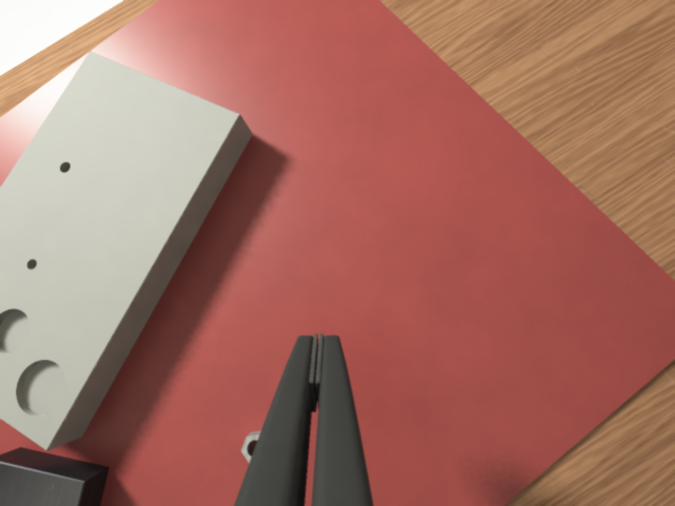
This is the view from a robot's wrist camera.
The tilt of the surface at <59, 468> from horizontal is 90 deg.
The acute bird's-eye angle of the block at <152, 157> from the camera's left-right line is 63 deg.
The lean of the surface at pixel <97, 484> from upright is 0 deg.
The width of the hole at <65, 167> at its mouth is 0.7cm.
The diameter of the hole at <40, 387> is 2.8cm.
